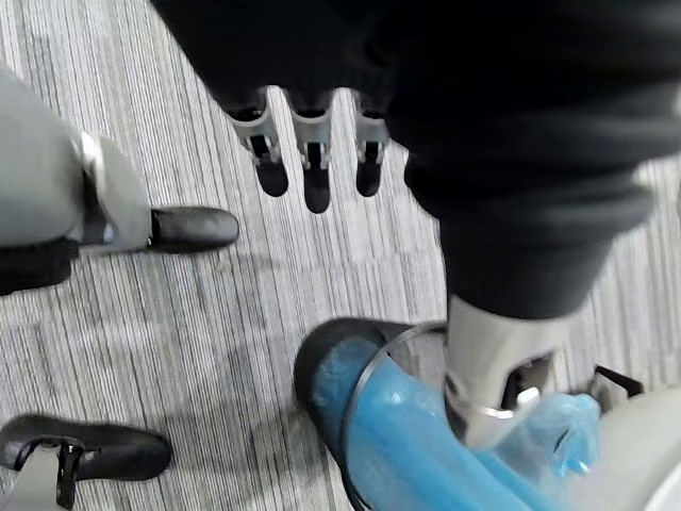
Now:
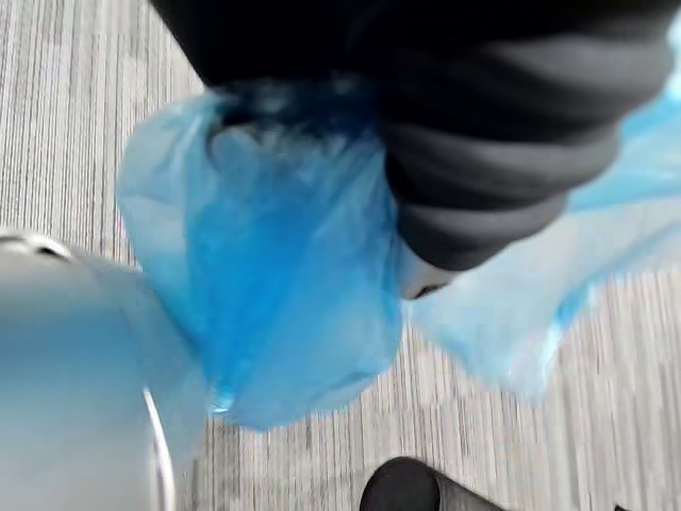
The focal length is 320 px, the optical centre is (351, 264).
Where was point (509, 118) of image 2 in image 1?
on the gripper
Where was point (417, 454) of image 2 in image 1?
[352, 312]
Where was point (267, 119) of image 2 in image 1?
moved
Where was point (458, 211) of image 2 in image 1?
on the gripper
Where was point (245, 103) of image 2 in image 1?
moved
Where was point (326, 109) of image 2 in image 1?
moved
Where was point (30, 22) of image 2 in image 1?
out of view
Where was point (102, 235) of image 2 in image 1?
out of view
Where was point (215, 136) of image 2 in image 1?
moved
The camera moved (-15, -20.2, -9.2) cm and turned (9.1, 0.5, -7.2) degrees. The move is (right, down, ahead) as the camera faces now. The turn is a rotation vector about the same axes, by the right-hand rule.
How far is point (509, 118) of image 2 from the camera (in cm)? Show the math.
Same point in image 1: it moves with the camera, so can't triangulate
Depth ≈ 4.5 cm
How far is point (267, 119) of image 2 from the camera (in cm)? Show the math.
Same point in image 1: it moved, so can't triangulate
Depth ≈ 7.2 cm
